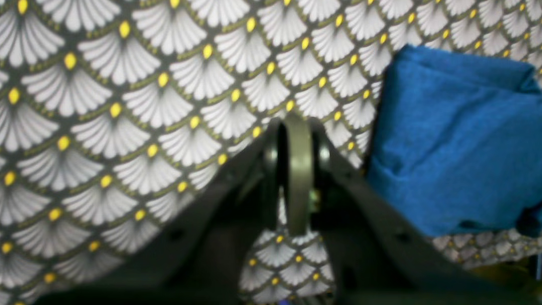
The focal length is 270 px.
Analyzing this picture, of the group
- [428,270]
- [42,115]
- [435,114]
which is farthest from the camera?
[435,114]

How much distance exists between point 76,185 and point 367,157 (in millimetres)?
187

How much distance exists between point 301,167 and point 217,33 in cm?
9.7

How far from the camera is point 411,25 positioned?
0.608 feet

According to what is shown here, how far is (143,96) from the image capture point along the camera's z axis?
147 millimetres

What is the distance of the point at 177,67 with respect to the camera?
147mm

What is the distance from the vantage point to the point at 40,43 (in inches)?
4.98

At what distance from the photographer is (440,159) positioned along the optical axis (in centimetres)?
19.1

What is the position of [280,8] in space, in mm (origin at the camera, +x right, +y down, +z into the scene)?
(6, -81, 153)

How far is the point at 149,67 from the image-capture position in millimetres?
143

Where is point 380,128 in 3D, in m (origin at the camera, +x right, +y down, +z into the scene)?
(0.080, -0.018, 0.194)

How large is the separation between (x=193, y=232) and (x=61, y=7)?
0.412ft

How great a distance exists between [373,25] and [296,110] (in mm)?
76

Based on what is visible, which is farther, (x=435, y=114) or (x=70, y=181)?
(x=435, y=114)

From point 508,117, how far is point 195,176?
0.242m

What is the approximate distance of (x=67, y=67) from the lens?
13.3cm

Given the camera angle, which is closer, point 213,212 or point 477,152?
point 213,212

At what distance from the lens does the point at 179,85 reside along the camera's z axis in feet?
0.493

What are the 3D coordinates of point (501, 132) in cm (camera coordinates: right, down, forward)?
(18.8, -1.6, 20.8)

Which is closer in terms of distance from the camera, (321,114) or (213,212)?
(213,212)

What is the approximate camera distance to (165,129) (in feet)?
0.510

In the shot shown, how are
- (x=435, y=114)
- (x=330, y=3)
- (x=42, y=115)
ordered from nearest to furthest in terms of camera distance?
1. (x=42, y=115)
2. (x=330, y=3)
3. (x=435, y=114)

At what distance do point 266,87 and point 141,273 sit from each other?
0.422ft
